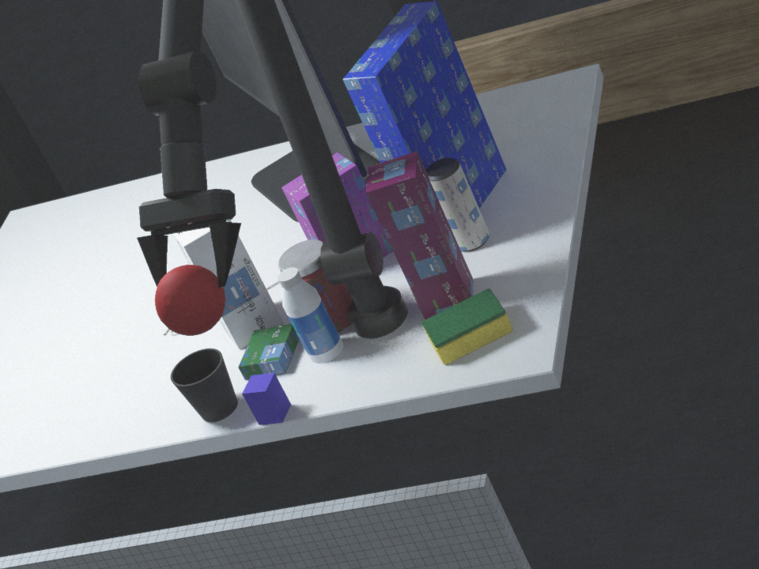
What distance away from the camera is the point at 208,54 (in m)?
5.069

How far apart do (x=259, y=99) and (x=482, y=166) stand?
477 mm

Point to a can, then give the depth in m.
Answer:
(458,203), 2.555 m

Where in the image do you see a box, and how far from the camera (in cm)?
[419, 233], 242.6 cm

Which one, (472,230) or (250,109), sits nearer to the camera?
(472,230)

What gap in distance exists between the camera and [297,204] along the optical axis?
260.5 centimetres

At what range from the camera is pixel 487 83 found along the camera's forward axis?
12.927ft

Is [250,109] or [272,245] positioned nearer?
[272,245]

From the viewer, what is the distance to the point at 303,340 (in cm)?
250.3

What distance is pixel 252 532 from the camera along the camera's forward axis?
80.26 inches

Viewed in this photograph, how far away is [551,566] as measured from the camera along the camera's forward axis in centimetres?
291.5

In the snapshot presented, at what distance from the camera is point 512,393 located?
92.14 inches

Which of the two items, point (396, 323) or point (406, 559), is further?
point (396, 323)

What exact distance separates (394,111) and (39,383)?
714 millimetres

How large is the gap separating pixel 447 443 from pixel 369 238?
0.884 metres

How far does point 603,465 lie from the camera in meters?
3.062

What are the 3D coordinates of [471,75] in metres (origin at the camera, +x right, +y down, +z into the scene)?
(0.200, -0.454, 3.935)

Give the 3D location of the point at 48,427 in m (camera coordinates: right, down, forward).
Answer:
(-0.485, 0.209, 2.657)

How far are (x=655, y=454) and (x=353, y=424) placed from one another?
31.32 inches
